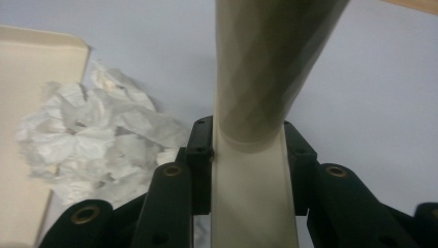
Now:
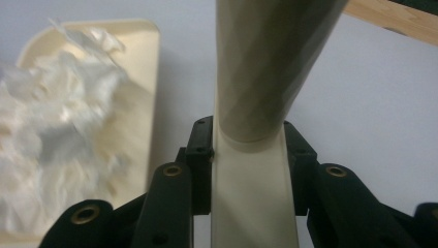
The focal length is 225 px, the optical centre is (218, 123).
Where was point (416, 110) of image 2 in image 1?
[335, 51]
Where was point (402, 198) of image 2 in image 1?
[322, 134]
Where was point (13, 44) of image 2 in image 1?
out of view
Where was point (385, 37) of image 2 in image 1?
out of view
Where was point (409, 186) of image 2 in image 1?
[328, 122]
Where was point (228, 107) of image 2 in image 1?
on the gripper
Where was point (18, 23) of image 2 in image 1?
out of view
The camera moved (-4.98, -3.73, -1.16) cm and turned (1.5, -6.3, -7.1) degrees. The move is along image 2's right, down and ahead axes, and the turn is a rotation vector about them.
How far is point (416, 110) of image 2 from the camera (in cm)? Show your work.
In image 1: (335, 51)
Lens distortion: small
Without the rotation = (335, 51) rotated by (-1.5, 6.3, 7.1) degrees = (376, 70)
Disparity in x = 376 − 416 = -40 px
Pixels from centre = 376 − 218 = 158 px
Depth = (focal length × move right − pixels from centre × move ahead) / disparity = (225 × (-4.98) − 158 × (-1.16)) / (-40) = (-1120.5 − (-183.28)) / (-40) = -937.22 / (-40) = 23.4 cm
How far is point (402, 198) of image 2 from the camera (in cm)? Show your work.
In image 1: (322, 134)
Lens distortion: small
Without the rotation = (322, 134) rotated by (-1.5, 6.3, 7.1) degrees = (351, 156)
Disparity in x = 351 − 402 = -51 px
Pixels from centre = 351 − 218 = 133 px
Depth = (focal length × move right − pixels from centre × move ahead) / disparity = (225 × (-4.98) − 133 × (-1.16)) / (-51) = (-1120.5 − (-154.28)) / (-51) = -966.22 / (-51) = 18.9 cm
